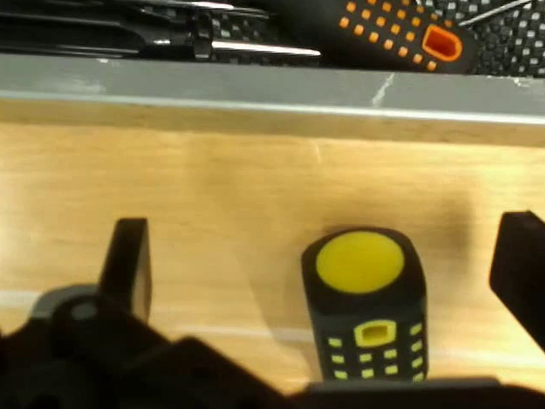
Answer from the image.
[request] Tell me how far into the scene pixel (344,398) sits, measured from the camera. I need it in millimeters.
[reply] 94 mm
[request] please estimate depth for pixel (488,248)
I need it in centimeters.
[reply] 20.2 cm
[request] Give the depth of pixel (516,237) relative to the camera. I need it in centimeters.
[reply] 15.4 cm
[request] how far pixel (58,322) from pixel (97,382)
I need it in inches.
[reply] 0.5 in
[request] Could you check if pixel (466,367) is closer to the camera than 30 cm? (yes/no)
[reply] yes
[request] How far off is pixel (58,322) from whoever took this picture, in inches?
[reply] 4.2 in
